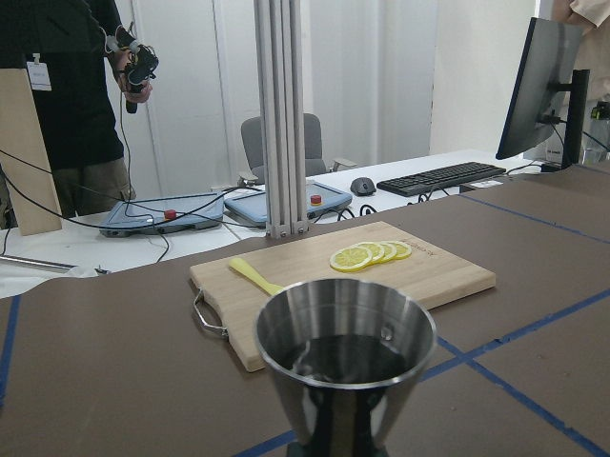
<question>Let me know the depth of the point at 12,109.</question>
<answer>Maybe 106.5 cm.</answer>
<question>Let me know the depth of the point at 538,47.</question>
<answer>Maybe 100.6 cm.</answer>
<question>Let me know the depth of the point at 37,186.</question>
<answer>Maybe 112.4 cm.</answer>
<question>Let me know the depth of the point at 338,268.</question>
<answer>Maybe 56.6 cm.</answer>
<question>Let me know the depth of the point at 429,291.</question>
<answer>Maybe 50.9 cm.</answer>
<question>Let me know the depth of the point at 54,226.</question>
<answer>Maybe 116.4 cm.</answer>
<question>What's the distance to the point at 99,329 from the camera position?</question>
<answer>About 54.3 cm from the camera.</answer>
